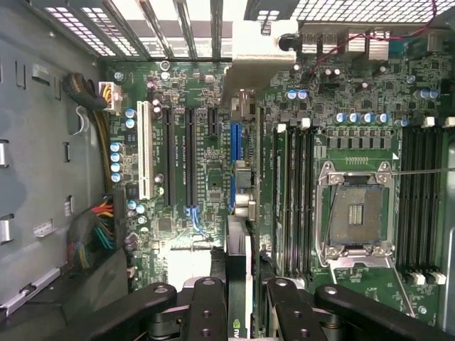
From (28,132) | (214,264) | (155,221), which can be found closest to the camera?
(214,264)

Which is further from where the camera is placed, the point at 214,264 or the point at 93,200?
the point at 93,200

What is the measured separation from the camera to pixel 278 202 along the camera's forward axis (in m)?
0.261

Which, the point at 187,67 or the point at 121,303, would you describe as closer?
the point at 121,303

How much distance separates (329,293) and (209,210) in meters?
0.171

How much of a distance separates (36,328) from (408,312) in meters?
0.316

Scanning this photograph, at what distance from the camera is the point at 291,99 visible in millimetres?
251

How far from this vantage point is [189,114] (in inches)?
9.79

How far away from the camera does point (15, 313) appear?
0.453 ft

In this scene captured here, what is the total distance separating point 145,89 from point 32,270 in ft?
0.542

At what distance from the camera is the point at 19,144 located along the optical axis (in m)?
0.150

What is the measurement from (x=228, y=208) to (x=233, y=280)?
0.139 meters

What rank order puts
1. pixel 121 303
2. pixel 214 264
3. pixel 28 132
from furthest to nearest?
1. pixel 28 132
2. pixel 214 264
3. pixel 121 303

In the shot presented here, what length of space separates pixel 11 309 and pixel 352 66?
30.2 cm

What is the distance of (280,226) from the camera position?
263 mm

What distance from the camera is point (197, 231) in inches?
10.32

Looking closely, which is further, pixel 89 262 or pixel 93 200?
pixel 93 200

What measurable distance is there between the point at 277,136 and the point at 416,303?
0.219 m

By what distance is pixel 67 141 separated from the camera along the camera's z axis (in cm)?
19.9

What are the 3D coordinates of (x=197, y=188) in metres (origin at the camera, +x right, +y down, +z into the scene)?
(-0.027, 0.014, 0.259)

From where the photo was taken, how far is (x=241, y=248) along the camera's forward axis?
0.130m

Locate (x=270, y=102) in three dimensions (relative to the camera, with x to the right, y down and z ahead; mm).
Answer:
(41, -66, 256)

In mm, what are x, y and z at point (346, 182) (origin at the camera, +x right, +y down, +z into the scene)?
(113, 8, 262)
